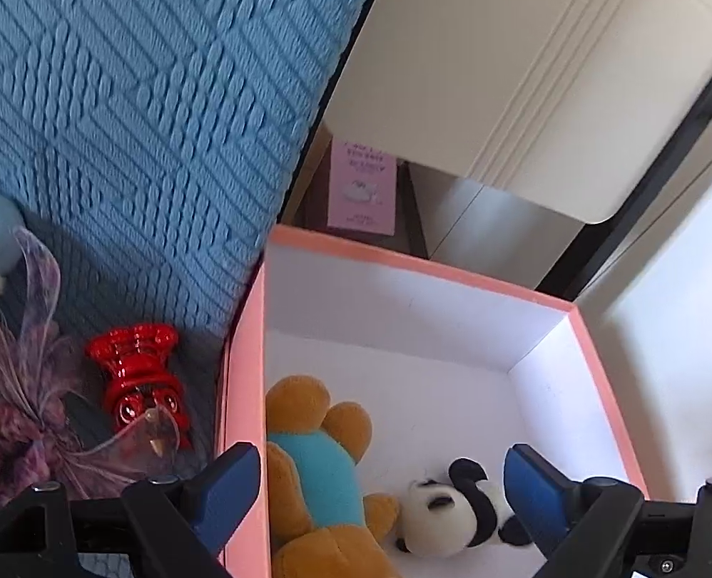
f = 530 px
Estimate how far from the lens point column 128, row 192 is. Answer in inches. No need to be exact. Format: JSON Answer: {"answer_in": 12}
Point column 660, row 112 or point column 34, row 532: which one is farther away from the camera? Format: JSON Answer: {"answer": "point column 660, row 112"}
Given point column 13, row 2 and point column 26, row 149, return the one closer to the camera. Format: JSON Answer: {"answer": "point column 13, row 2"}
